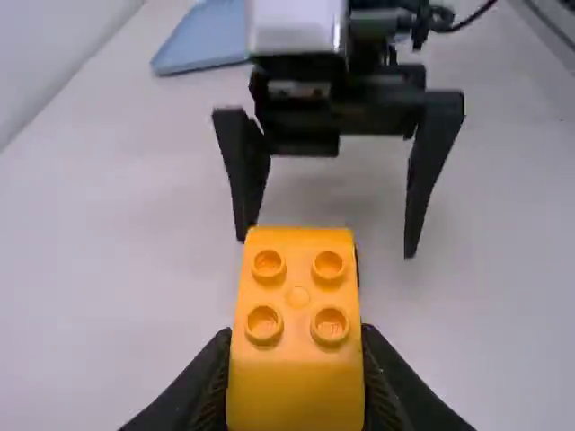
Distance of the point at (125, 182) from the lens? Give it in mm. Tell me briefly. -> The point at (125, 182) lies at roughly 355 millimeters from the camera.
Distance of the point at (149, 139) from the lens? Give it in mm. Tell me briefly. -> The point at (149, 139) lies at roughly 399 millimeters from the camera.
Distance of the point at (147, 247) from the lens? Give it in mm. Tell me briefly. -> The point at (147, 247) lies at roughly 291 millimeters from the camera.
